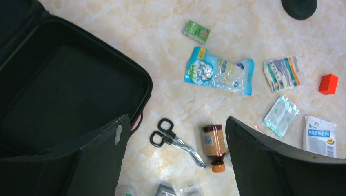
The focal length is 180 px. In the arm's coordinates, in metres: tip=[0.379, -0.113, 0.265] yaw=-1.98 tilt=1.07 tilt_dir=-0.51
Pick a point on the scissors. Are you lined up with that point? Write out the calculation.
Scissors: at (173, 140)
Where the gripper would land if lowered vertically: (155, 128)
Gap right in the picture ≈ 0.039 m
Gap up in the picture ≈ -0.029 m
Picture right, in the arm's axes = (cos(yaw), sin(yaw)) = (cos(-1.98), sin(-1.98)) = (-0.398, -0.917)
Picture up, in the arm's axes = (-sin(yaw), cos(yaw)) = (0.917, -0.398)
Move = gap right × picture right + gap up × picture up = 0.039 × (-0.398, -0.917) + (-0.029) × (0.917, -0.398) = (-0.042, -0.024) m
Target = tip + move = (0.379, -0.113) + (-0.042, -0.024) = (0.337, -0.137) m
Distance to move = √((-0.042)² + (-0.024)²) = 0.048 m
Lined up (within 0.02 m)? 0.048 ≥ 0.02, so no
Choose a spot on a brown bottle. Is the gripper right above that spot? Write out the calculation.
Brown bottle: at (214, 147)
Where the gripper would land if lowered vertically: (155, 128)
Gap right in the picture ≈ 0.119 m
Gap up in the picture ≈ -0.040 m
Picture right, in the arm's axes = (cos(yaw), sin(yaw)) = (cos(-1.98), sin(-1.98)) = (-0.398, -0.917)
Picture up, in the arm's axes = (-sin(yaw), cos(yaw)) = (0.917, -0.398)
Move = gap right × picture right + gap up × picture up = 0.119 × (-0.398, -0.917) + (-0.040) × (0.917, -0.398) = (-0.084, -0.093) m
Target = tip + move = (0.379, -0.113) + (-0.084, -0.093) = (0.295, -0.206) m
Distance to move = √((-0.084)² + (-0.093)²) = 0.125 m
Lined up (within 0.02 m)? 0.125 ≥ 0.02, so no
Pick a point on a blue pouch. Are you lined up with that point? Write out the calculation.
Blue pouch: at (218, 71)
Where the gripper would land if lowered vertically: (155, 128)
Gap right in the picture ≈ 0.140 m
Gap up in the picture ≈ 0.129 m
Picture right, in the arm's axes = (cos(yaw), sin(yaw)) = (cos(-1.98), sin(-1.98)) = (-0.398, -0.917)
Picture up, in the arm's axes = (-sin(yaw), cos(yaw)) = (0.917, -0.398)
Move = gap right × picture right + gap up × picture up = 0.140 × (-0.398, -0.917) + 0.129 × (0.917, -0.398) = (0.063, -0.180) m
Target = tip + move = (0.379, -0.113) + (0.063, -0.180) = (0.442, -0.293) m
Distance to move = √(0.063² + (-0.180)²) = 0.191 m
Lined up (within 0.02 m)? 0.191 ≥ 0.02, so no
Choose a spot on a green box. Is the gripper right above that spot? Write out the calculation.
Green box: at (195, 32)
Where the gripper would land if lowered vertically: (155, 128)
Gap right in the picture ≈ 0.087 m
Gap up in the picture ≈ 0.225 m
Picture right, in the arm's axes = (cos(yaw), sin(yaw)) = (cos(-1.98), sin(-1.98)) = (-0.398, -0.917)
Picture up, in the arm's axes = (-sin(yaw), cos(yaw)) = (0.917, -0.398)
Move = gap right × picture right + gap up × picture up = 0.087 × (-0.398, -0.917) + 0.225 × (0.917, -0.398) = (0.172, -0.169) m
Target = tip + move = (0.379, -0.113) + (0.172, -0.169) = (0.551, -0.282) m
Distance to move = √(0.172² + (-0.169)²) = 0.241 m
Lined up (within 0.02 m)? 0.241 ≥ 0.02, so no
